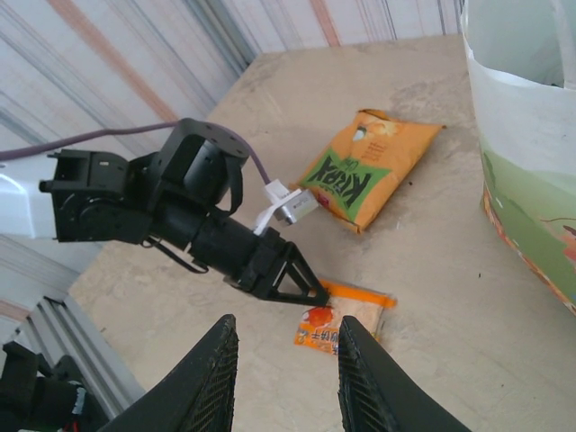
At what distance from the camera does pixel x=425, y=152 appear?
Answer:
18.4 inches
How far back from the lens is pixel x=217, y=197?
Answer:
13.5 inches
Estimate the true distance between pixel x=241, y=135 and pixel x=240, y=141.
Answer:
15.3 inches
